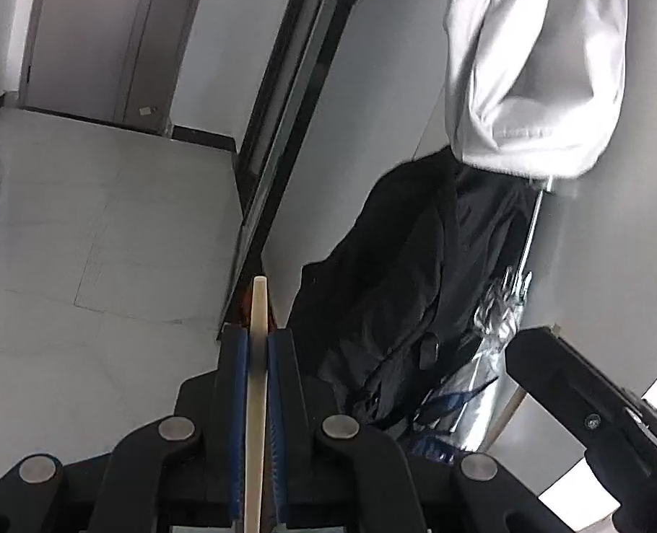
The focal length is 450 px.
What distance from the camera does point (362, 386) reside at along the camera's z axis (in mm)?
478

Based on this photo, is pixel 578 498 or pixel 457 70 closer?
pixel 457 70

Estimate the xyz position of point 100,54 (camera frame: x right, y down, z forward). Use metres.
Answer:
(-1.101, -1.055, 1.818)

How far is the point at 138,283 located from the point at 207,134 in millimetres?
1289

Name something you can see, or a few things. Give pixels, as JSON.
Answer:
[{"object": "wooden spatula", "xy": [255, 434]}]

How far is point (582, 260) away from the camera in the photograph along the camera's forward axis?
1.297 feet

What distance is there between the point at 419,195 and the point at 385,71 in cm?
44.9

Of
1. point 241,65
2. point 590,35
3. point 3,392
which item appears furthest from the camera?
point 241,65

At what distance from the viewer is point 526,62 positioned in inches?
15.22

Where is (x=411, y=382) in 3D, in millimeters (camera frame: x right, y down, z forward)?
(93, 126, 472)

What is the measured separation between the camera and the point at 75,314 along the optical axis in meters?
0.974

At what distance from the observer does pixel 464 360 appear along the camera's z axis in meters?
0.434

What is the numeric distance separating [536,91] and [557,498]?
0.408 metres

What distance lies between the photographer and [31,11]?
1547 millimetres

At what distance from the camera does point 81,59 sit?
1.800 m

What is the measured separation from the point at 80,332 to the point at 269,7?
1.758m

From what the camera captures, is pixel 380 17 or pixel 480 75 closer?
pixel 480 75

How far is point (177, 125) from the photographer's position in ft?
7.057
